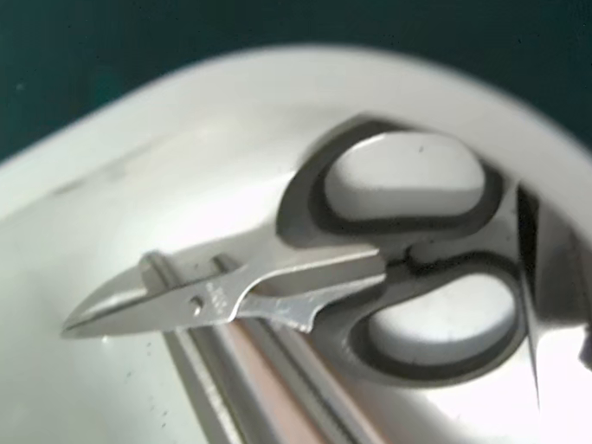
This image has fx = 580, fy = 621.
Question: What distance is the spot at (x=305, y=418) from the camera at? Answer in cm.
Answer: 14.2 centimetres.

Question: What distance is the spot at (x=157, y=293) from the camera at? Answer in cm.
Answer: 15.4 centimetres.

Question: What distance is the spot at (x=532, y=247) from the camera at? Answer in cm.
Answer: 10.3 centimetres.

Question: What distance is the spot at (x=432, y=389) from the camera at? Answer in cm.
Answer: 13.5 centimetres.

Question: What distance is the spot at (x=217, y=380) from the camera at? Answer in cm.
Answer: 15.4 centimetres.

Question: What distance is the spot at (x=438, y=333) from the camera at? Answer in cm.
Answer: 13.1 centimetres.

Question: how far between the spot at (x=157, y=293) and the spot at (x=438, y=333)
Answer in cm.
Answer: 6.8 centimetres.

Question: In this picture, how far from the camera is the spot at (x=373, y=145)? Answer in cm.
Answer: 12.4 centimetres.

